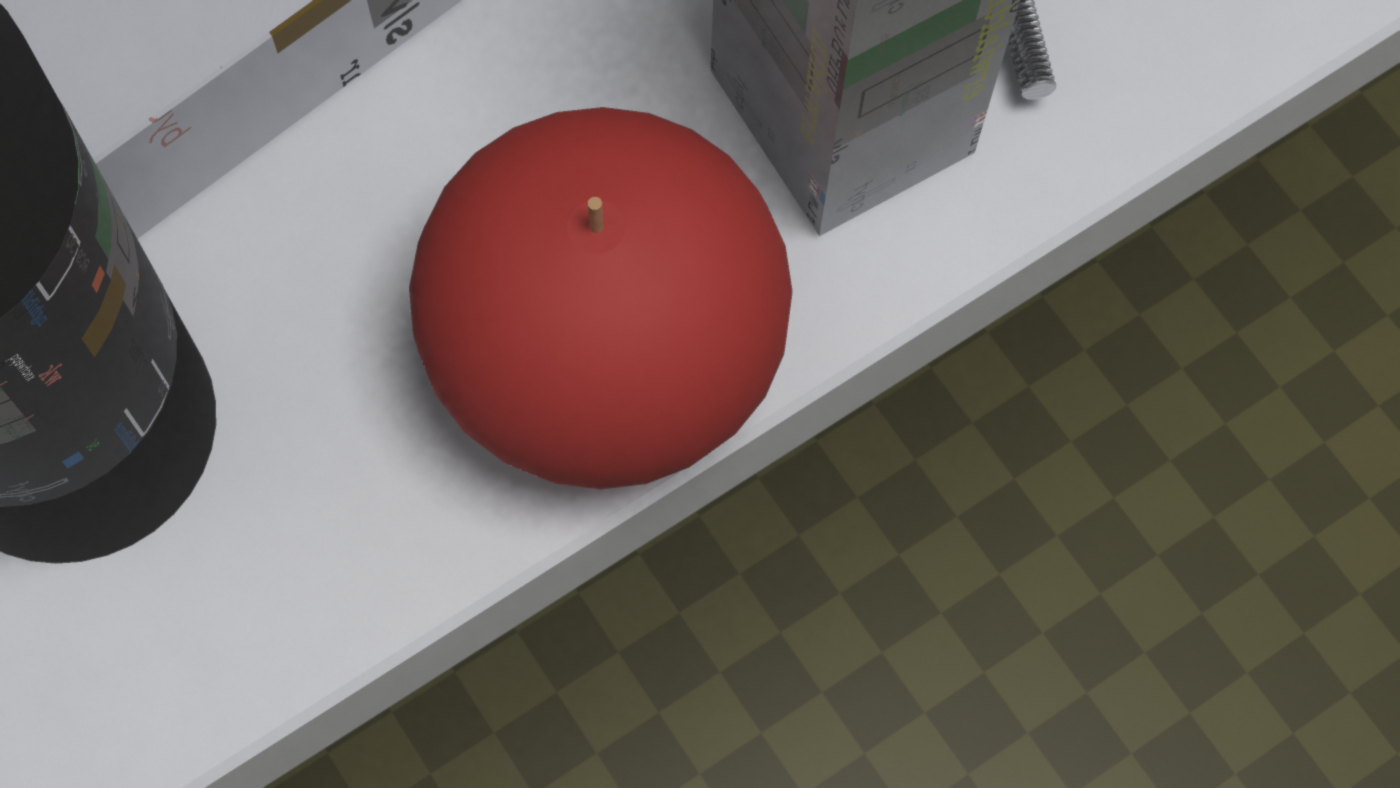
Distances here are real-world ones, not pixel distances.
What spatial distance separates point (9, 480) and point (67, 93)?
88 mm

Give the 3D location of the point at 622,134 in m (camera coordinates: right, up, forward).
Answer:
(-0.014, 0.048, 0.413)

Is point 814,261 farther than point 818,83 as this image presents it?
Yes

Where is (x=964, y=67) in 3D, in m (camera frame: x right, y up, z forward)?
(0.052, 0.064, 0.435)

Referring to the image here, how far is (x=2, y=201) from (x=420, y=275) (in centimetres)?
10.6

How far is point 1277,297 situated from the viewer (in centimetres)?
113.4

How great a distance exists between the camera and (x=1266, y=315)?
1130mm

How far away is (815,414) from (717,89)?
0.076m

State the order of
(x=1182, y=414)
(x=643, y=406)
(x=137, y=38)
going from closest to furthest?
(x=643, y=406) → (x=137, y=38) → (x=1182, y=414)

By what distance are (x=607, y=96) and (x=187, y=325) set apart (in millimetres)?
103

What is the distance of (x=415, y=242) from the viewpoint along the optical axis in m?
0.474

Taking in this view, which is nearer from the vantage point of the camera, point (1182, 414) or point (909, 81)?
point (909, 81)

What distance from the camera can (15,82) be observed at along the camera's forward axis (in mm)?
325

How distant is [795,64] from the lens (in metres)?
0.430

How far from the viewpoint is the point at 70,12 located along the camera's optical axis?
1.471 feet

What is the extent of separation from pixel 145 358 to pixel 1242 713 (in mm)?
768

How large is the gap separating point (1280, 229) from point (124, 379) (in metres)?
0.857

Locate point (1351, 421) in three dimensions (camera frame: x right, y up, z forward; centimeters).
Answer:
(32.7, -1.4, 111.1)

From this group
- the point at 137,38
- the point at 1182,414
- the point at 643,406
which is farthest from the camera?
the point at 1182,414

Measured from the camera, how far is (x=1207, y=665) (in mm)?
1068

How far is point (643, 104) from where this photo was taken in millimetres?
486

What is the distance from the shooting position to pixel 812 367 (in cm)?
46.6

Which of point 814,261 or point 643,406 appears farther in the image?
point 814,261
